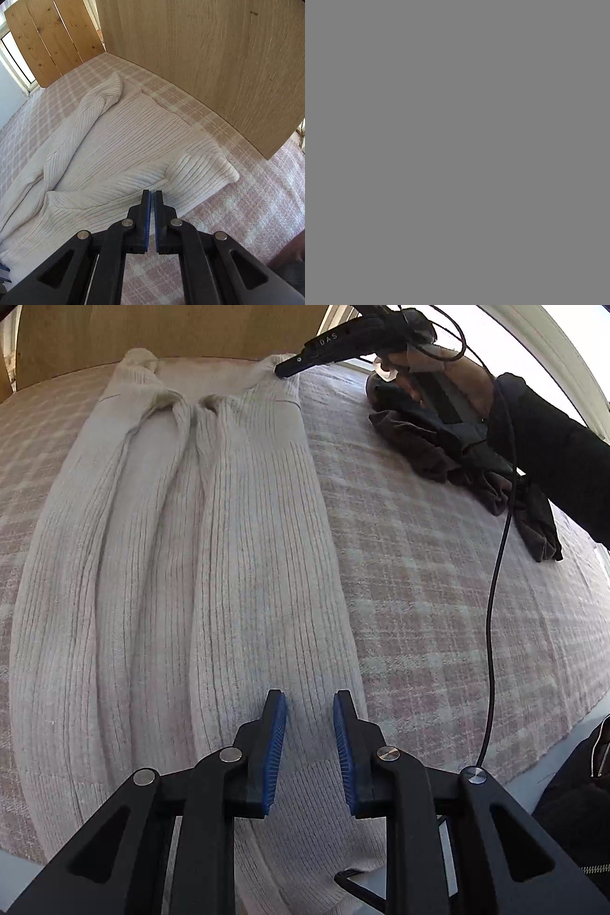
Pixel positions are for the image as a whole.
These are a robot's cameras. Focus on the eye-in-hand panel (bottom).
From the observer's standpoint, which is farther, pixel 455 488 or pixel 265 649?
pixel 455 488

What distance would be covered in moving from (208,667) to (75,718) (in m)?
0.08

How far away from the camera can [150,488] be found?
0.17 meters

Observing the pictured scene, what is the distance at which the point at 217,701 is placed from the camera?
0.399 feet

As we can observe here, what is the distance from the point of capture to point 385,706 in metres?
0.17

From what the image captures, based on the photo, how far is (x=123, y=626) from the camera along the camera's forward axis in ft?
0.42

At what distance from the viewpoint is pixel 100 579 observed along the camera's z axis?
13.4cm

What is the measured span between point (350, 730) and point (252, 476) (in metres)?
0.17

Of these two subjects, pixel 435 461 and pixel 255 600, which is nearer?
pixel 255 600

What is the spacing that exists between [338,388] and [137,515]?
0.38 metres

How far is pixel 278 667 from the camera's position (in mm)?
138

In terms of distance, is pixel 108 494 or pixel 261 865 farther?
pixel 108 494

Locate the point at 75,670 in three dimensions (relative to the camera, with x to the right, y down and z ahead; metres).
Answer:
(-0.114, 0.029, 0.107)

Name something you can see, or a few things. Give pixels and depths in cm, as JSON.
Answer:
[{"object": "sweater", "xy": [202, 550], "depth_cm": 15.0}]

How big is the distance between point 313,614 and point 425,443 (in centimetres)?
25.4

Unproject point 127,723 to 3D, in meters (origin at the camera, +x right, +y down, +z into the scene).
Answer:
(-0.088, 0.054, 0.114)

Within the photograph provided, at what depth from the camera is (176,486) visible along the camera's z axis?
17.9cm

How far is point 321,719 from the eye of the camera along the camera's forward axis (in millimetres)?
135
